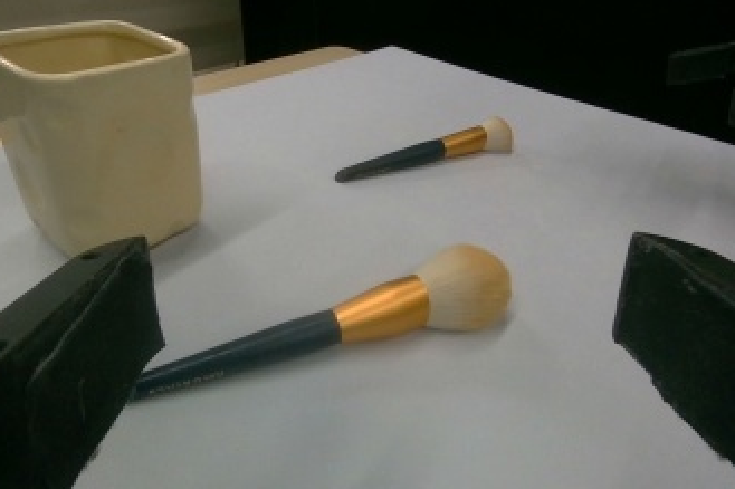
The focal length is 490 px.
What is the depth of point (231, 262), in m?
0.278
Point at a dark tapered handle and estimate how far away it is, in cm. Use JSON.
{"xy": [309, 333], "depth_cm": 22.1}
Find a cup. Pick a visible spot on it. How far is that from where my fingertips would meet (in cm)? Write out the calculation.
Where the fingertips would meet: at (379, 253), depth ≈ 11.4 cm
Cup: at (86, 81), depth ≈ 20.7 cm
Forward = object depth − fingertip depth = 20.7 − 11.4 = 9.3 cm
Right of the fingertips ≈ -11.8 cm
Down from the fingertips ≈ -6.7 cm
Total distance = √(forward² + right² + down²) = √(9.3² + (-11.8)² + (-6.7)²) = 16.5 cm
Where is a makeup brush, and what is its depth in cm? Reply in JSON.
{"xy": [450, 298], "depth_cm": 23.2}
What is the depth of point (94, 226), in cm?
24.4
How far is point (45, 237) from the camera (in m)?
0.283
